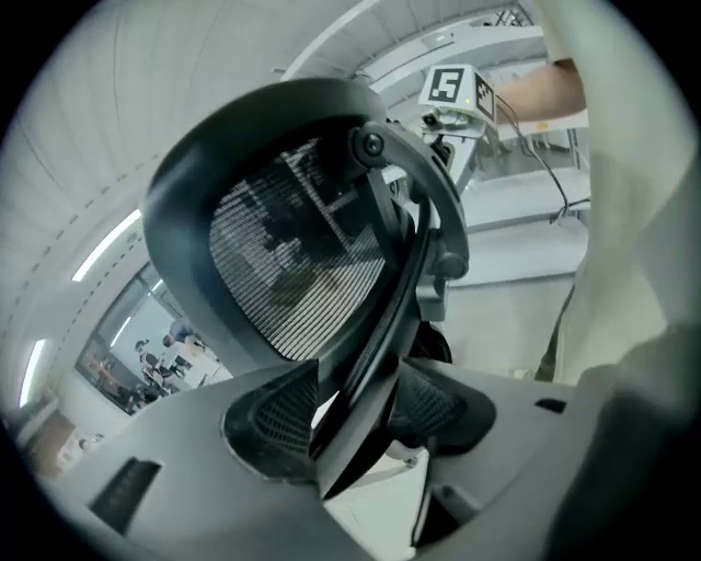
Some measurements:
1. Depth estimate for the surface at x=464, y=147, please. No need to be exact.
approx. 0.16 m
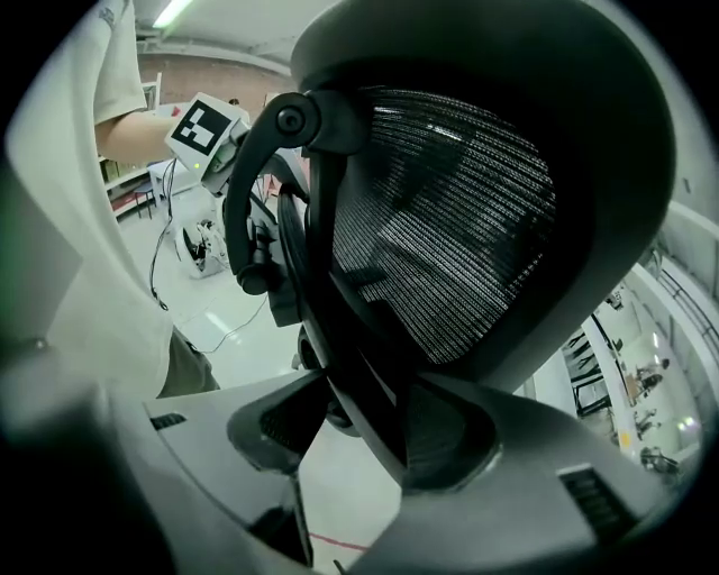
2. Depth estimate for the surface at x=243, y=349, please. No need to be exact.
approx. 0.92 m
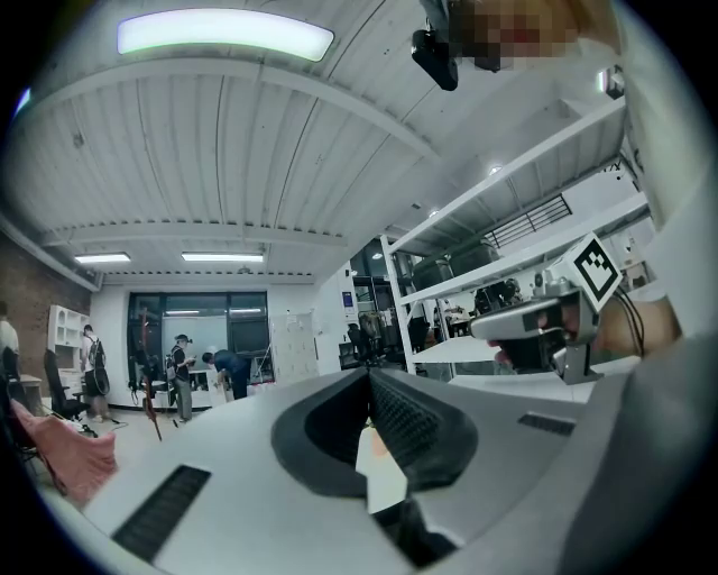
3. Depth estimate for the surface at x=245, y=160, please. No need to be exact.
approx. 1.16 m
